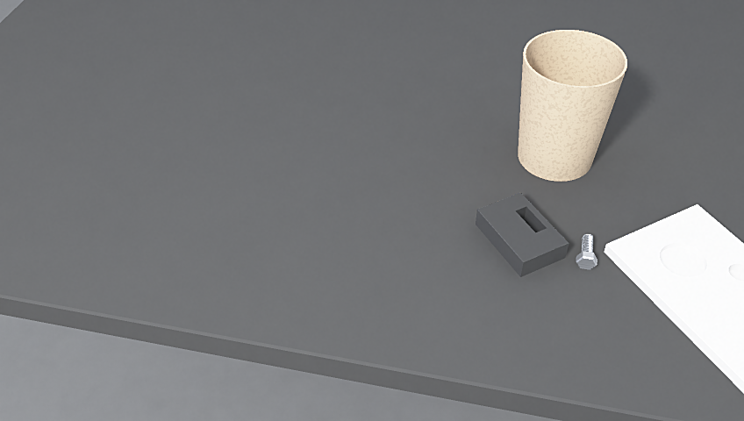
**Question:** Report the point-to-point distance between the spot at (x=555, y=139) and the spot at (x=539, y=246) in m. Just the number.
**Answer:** 0.111

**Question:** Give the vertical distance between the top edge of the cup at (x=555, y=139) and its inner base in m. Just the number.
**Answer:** 0.114

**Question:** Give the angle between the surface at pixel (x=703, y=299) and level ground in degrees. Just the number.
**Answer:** 0

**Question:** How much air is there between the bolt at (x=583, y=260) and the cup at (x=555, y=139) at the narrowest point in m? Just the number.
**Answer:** 0.081

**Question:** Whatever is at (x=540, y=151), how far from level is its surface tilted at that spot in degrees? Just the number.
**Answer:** 85

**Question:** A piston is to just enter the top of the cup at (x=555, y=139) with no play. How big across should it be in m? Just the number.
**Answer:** 0.088

